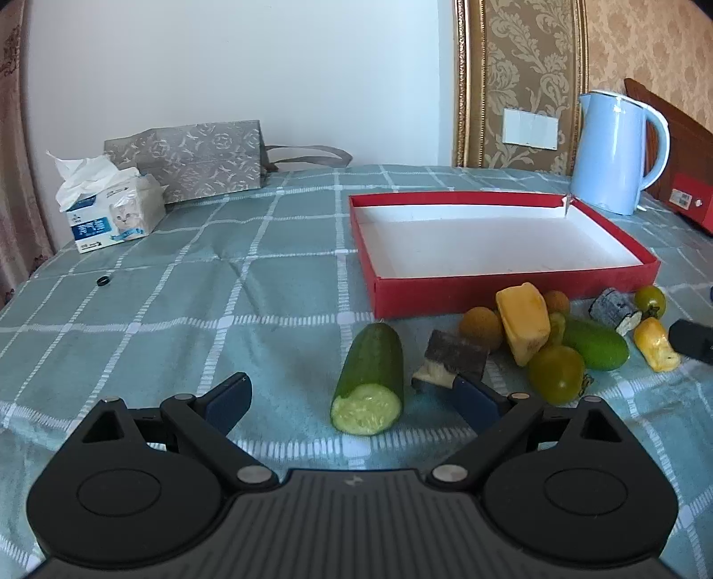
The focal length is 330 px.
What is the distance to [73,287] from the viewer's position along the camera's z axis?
288 mm

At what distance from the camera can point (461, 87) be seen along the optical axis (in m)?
0.612

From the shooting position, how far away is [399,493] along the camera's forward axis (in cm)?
5.5

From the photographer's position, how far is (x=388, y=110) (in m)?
0.723

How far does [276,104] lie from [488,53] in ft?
1.708

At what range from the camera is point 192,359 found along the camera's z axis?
20.5 centimetres

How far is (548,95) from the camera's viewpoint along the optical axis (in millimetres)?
627

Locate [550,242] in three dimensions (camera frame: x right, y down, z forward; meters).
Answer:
(0.228, -0.062, 0.334)

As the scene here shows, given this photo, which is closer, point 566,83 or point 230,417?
point 230,417

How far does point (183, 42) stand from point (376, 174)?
0.612 meters

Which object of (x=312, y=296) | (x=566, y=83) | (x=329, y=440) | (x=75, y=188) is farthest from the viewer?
(x=566, y=83)

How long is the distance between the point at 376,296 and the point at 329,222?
0.193 m

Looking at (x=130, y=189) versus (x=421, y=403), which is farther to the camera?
(x=130, y=189)

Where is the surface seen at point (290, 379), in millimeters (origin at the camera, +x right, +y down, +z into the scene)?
(-37, 49, 191)

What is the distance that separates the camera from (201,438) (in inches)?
2.79

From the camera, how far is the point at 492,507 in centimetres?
4.8

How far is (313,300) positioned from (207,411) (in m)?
0.165

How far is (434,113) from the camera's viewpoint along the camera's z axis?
73.3cm

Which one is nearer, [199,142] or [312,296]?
[312,296]

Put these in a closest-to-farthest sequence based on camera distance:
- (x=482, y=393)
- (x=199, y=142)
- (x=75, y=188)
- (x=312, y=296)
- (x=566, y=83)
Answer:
(x=482, y=393) → (x=312, y=296) → (x=75, y=188) → (x=199, y=142) → (x=566, y=83)

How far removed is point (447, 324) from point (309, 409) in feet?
0.376

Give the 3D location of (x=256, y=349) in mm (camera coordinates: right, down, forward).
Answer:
(-64, 35, 213)

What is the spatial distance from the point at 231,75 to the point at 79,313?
0.671 meters
